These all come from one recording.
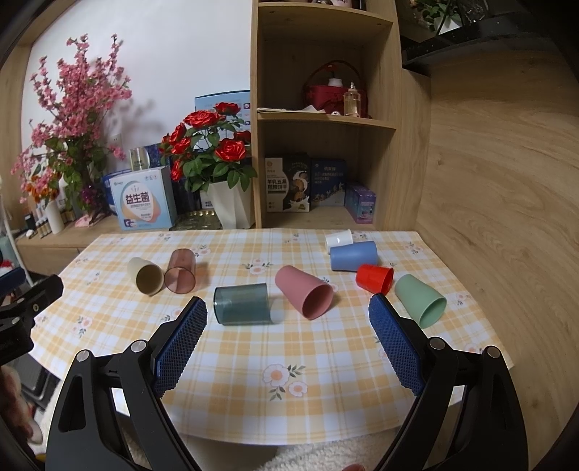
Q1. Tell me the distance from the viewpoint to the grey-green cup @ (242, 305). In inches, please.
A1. 13.6 in.

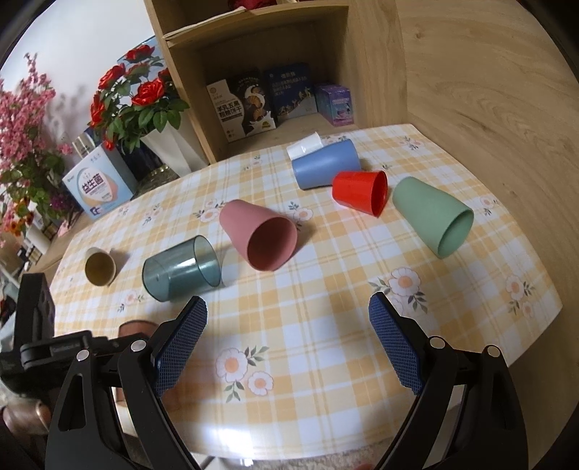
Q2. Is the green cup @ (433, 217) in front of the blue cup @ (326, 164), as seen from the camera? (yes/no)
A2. Yes.

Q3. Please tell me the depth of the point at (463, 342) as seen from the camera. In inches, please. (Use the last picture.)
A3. 6.2 in.

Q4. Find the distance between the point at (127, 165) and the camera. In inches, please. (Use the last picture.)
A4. 24.8 in.

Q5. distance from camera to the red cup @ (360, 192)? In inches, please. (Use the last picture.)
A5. 10.8 in.

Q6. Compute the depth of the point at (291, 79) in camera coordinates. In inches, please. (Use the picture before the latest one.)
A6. 29.7 in.

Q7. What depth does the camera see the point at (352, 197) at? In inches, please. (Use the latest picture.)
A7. 11.3 in.

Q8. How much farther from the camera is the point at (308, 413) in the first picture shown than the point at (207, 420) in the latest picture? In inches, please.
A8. 2.5 in.

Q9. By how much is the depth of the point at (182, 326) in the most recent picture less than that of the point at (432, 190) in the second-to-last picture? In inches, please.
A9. 19.6 in.

